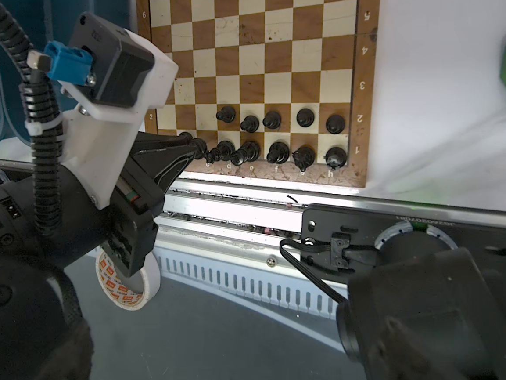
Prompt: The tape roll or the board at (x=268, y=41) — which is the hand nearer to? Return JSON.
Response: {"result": "board"}

